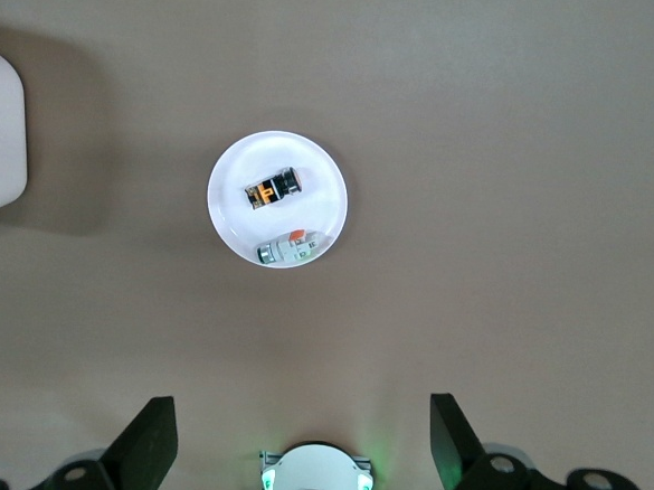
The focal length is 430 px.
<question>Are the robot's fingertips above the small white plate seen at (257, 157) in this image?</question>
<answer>No.</answer>
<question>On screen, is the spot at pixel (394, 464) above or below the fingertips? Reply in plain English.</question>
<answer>In the camera image, the spot at pixel (394, 464) is below the fingertips.</answer>
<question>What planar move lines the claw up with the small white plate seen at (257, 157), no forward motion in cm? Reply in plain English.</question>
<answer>Translate 8.0 centimetres to the left and 12.7 centimetres up.</answer>
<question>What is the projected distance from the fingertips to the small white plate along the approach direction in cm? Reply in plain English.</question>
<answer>Estimated 41.1 centimetres.</answer>
